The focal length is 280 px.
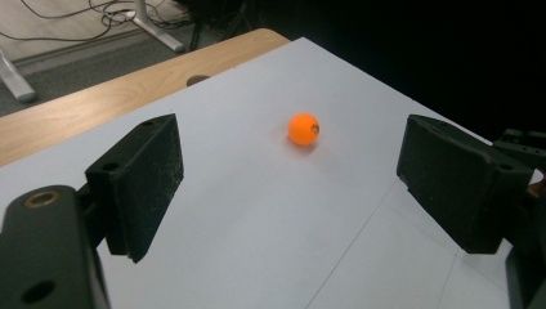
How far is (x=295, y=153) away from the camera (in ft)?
1.161

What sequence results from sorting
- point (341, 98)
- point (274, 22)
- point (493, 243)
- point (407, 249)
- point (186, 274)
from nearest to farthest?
point (493, 243) < point (186, 274) < point (407, 249) < point (341, 98) < point (274, 22)

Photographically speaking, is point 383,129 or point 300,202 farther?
point 383,129

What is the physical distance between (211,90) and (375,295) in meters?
0.327

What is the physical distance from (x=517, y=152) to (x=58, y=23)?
2.180 metres

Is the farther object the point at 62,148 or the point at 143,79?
the point at 143,79

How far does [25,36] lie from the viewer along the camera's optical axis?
150.4 centimetres

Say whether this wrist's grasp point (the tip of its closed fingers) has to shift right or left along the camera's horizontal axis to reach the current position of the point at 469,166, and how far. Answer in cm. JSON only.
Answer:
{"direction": "right", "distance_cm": 4.7}

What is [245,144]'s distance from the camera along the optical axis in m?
0.348

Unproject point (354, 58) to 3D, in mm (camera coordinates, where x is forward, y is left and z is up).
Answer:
(1235, -364, 426)

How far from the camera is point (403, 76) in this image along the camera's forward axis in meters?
1.101

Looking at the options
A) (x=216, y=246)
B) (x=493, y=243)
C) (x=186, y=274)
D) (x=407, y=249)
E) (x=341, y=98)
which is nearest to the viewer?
(x=493, y=243)

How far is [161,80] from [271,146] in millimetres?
220

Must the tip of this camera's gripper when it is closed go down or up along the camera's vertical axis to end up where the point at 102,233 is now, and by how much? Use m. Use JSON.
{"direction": "down", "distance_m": 0.025}

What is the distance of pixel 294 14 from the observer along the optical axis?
1384mm

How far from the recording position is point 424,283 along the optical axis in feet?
0.890

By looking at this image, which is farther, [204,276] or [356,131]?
[356,131]

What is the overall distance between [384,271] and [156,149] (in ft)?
0.867

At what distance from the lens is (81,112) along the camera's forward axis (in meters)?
0.367

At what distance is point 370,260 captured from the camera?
0.909 feet

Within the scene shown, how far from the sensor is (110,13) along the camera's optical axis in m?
1.820

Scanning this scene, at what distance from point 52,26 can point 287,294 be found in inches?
81.95

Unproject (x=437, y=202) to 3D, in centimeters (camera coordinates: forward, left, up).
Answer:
(8.6, -5.1, -1.5)

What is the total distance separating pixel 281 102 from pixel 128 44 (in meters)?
1.603

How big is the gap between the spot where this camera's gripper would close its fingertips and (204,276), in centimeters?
18.2

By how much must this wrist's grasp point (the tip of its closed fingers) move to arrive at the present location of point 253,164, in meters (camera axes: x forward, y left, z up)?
(0.222, 0.028, -0.016)

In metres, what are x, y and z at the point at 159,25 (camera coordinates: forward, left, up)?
(1.824, 0.747, 0.851)
